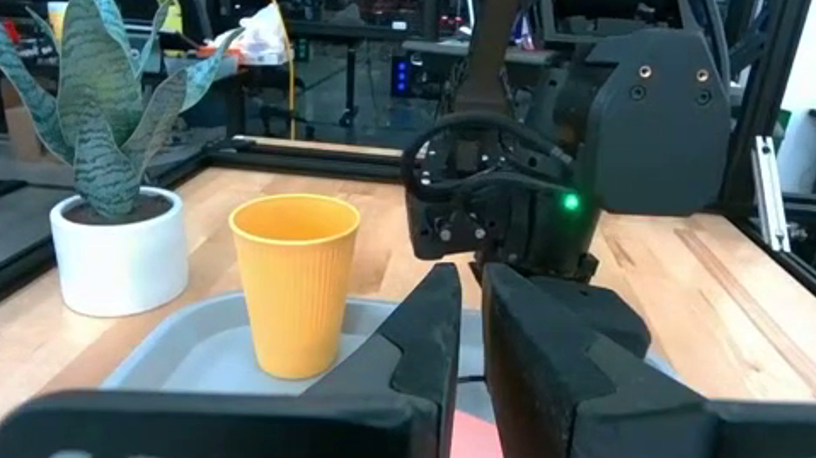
Input: If the potted plant drifted to the right in the image, would it gain clearance from the cup?
Output: No
Input: If you slide a card upward over the picture from the bottom, which of the potted plant or the cup disappears later?
Output: The potted plant
Input: Swiping the potted plant toward the gripper: right or left, from the camera's view?
Output: Right
